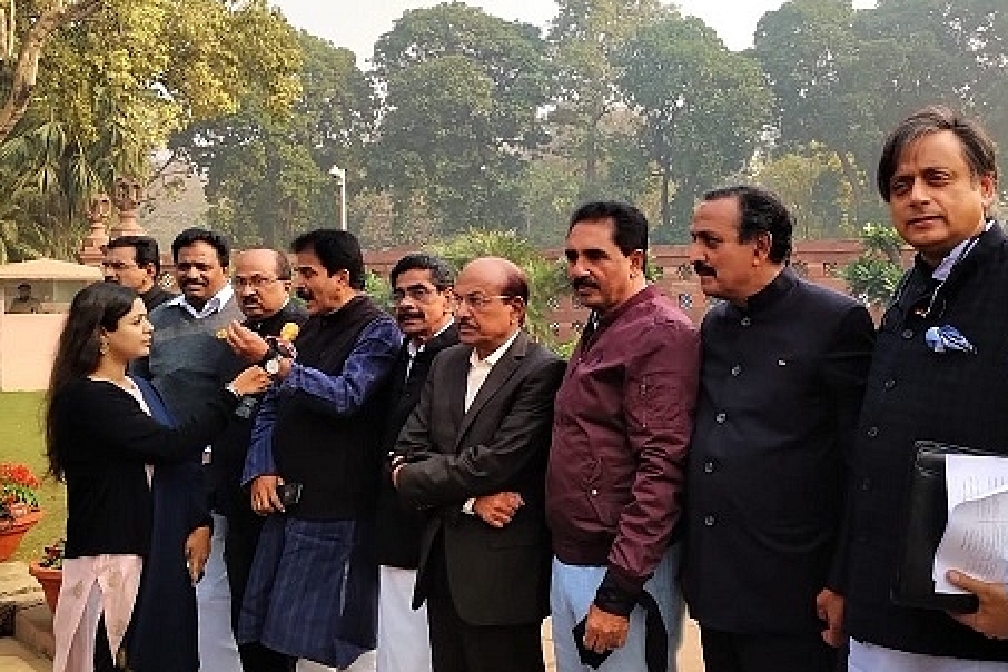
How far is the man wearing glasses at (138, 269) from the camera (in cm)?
446.1
